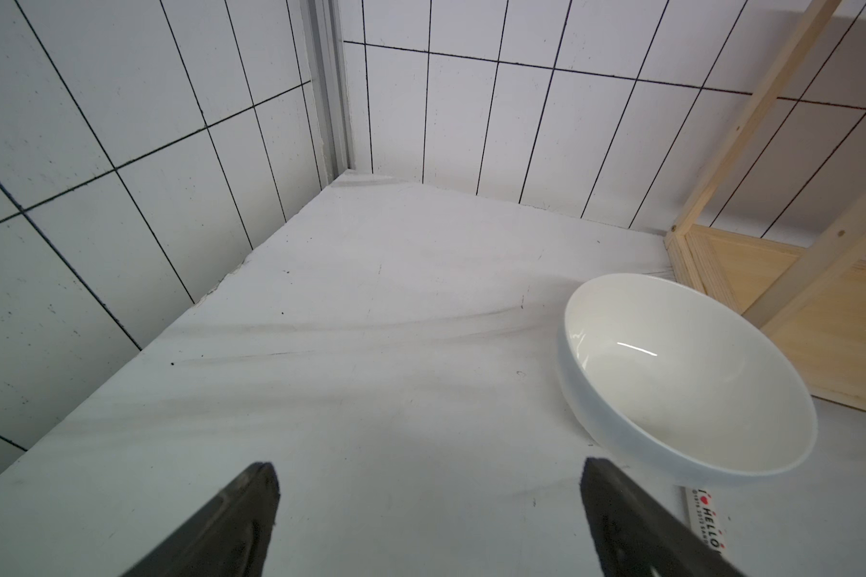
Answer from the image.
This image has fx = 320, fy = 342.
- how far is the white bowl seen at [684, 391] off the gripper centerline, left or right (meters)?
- right: 0.168 m
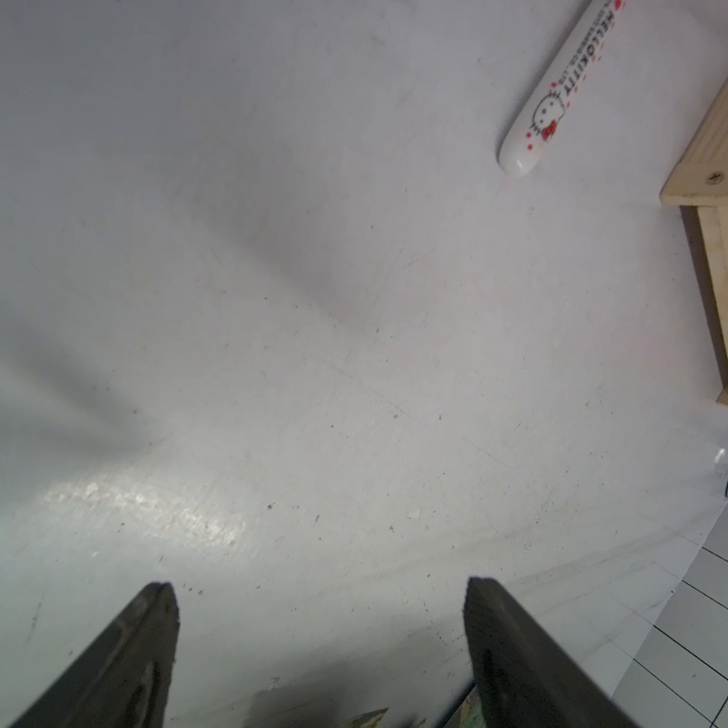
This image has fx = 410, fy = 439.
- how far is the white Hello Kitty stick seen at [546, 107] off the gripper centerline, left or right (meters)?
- right: 0.087 m
